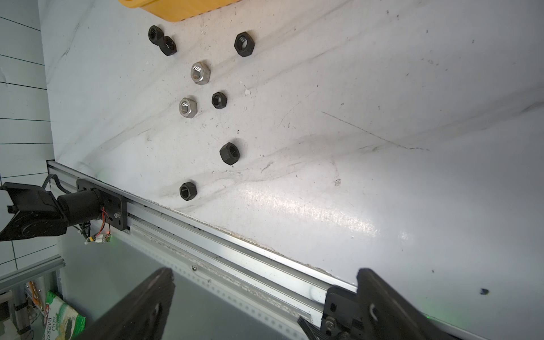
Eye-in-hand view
> how much do we shift the wrist sideways to center the fingers on the silver nut near (199, 70)
(Unit: cm) Count right as positive.
-9.2
> Work out how far left or right the small black nut near (187, 189) is from the claw. (Unit: cm) Count right as positive.
-12.3
> Let me know the depth of the small black nut near (187, 189). (Unit: cm)
29.7
> Tell me whether the jaws would still fall short of the silver nut near (199, 70) once pushed 10 centimeters along their axis.
Yes
